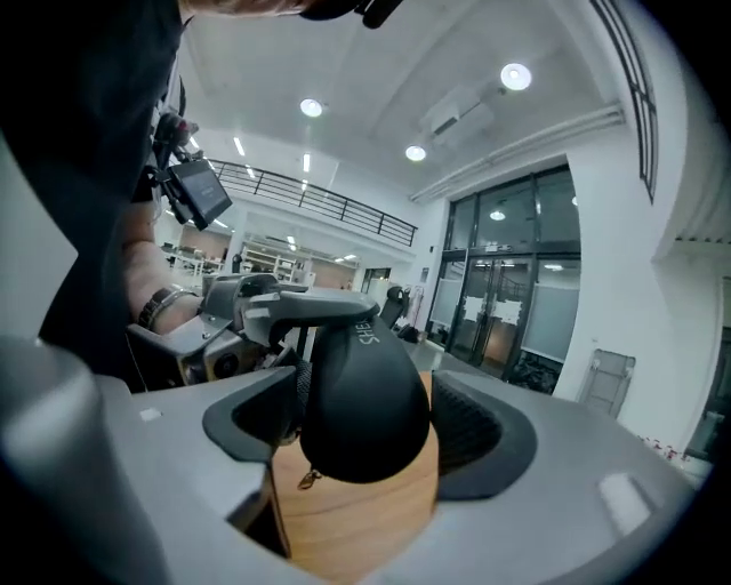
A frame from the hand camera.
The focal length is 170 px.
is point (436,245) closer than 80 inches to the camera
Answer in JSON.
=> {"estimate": false}
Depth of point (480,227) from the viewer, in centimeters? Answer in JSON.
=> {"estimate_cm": 347.2}
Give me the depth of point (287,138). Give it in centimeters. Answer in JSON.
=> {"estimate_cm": 325.5}
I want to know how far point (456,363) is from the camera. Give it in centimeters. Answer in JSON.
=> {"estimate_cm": 314.0}
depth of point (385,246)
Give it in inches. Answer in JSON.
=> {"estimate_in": 186.5}
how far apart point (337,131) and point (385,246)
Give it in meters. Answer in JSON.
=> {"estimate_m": 3.192}
